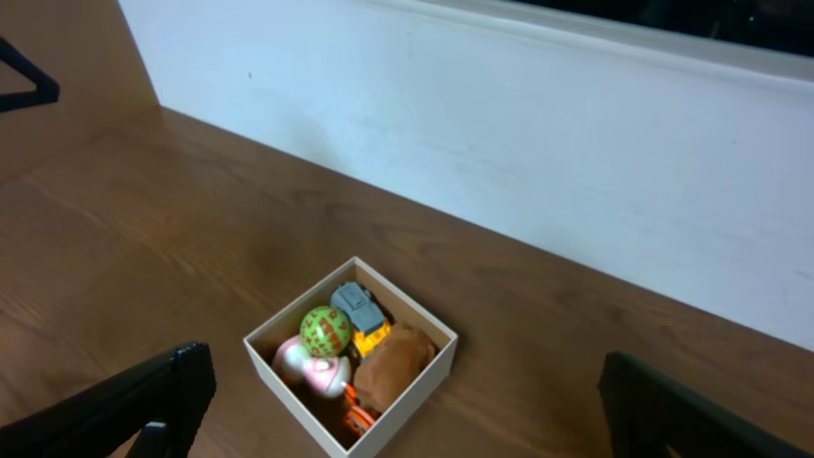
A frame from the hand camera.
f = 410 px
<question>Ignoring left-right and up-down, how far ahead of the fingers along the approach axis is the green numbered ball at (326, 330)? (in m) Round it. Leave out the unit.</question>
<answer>0.35</answer>
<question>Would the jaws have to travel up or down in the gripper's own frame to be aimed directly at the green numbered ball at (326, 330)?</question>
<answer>down</answer>
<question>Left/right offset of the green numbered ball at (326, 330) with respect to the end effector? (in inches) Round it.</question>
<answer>4 left</answer>
